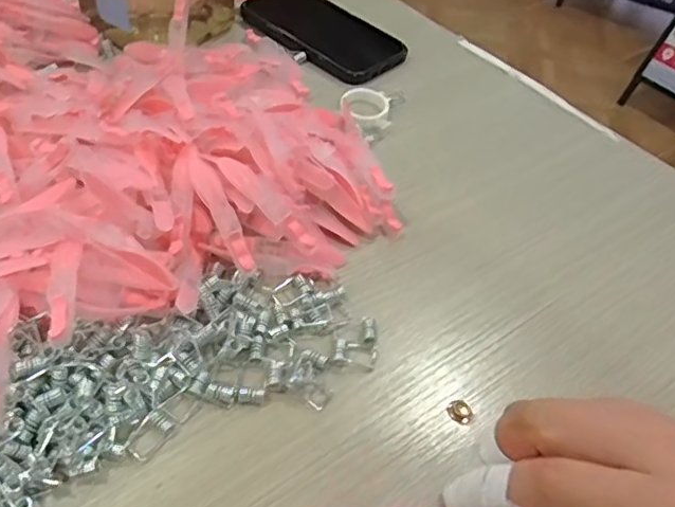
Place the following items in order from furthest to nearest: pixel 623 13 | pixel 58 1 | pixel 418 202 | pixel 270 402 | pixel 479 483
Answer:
pixel 623 13 > pixel 58 1 > pixel 418 202 > pixel 270 402 > pixel 479 483

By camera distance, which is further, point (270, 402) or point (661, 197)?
point (661, 197)

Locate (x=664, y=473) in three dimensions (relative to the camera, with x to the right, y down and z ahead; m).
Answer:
(0.102, 0.069, 0.194)

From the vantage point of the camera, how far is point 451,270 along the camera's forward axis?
35.8 cm

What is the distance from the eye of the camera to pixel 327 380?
0.303m

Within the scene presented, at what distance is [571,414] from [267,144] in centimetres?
23.2

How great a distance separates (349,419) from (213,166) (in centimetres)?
16.7

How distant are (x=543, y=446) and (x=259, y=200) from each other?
200 millimetres

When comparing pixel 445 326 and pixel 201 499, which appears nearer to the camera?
pixel 201 499

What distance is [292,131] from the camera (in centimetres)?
38.2

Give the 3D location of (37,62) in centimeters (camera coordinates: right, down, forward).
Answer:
(-24.2, -15.4, 45.8)

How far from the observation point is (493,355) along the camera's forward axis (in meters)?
0.320

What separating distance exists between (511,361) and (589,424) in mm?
112

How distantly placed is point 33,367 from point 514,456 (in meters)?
0.209

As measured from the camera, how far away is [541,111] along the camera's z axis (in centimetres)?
48.8

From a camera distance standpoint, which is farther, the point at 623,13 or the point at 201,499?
the point at 623,13

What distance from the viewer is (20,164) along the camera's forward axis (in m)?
0.341

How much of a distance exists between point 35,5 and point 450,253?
385 millimetres

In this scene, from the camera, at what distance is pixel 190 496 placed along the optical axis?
10.04 inches

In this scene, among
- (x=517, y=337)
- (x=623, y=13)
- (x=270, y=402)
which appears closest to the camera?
(x=270, y=402)

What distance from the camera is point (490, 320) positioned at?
1.104 ft

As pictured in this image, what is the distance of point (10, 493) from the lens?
23.6 centimetres

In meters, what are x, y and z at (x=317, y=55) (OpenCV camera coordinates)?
(-0.017, -0.167, 0.499)
